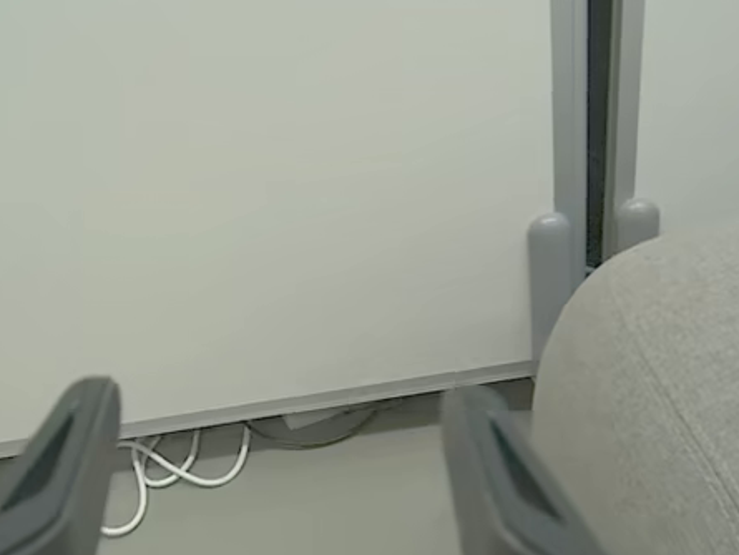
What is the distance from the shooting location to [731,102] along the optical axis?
75.3cm

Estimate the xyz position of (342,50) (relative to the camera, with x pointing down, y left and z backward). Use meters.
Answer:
(-0.190, 0.025, -0.701)

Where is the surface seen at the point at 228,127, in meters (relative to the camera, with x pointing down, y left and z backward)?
(-0.132, 0.126, -0.719)

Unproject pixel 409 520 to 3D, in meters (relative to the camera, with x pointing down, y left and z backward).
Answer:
(0.241, -0.039, -0.784)

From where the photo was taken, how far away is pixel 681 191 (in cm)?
79.1

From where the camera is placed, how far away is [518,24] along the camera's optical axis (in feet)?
2.322

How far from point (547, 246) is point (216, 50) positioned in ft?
1.165

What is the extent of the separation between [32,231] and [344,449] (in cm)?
40.2

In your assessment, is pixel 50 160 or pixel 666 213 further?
pixel 666 213

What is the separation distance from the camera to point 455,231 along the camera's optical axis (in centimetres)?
78.6

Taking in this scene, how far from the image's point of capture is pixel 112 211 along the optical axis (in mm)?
741

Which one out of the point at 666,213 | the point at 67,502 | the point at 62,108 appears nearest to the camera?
the point at 67,502

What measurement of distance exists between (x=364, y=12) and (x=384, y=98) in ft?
0.239

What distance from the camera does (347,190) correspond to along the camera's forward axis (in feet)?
2.481

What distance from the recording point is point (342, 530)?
2.561ft

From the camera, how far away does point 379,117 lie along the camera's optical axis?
73.0cm

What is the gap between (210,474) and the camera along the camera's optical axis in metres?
0.875

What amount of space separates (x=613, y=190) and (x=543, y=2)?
188 millimetres

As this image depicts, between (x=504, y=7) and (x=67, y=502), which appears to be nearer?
(x=67, y=502)

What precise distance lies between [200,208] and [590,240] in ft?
1.249

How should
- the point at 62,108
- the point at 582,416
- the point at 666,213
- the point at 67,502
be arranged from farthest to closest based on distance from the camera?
1. the point at 666,213
2. the point at 62,108
3. the point at 582,416
4. the point at 67,502

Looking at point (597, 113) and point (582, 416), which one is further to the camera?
point (597, 113)

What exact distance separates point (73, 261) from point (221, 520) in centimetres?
30.4
